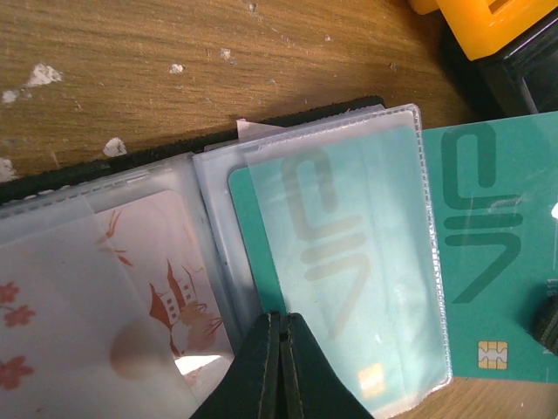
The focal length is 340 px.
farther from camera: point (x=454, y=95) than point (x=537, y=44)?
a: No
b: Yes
b
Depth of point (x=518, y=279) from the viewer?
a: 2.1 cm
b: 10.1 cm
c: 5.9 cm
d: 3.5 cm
b
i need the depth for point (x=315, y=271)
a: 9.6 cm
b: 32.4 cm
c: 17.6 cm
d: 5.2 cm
a
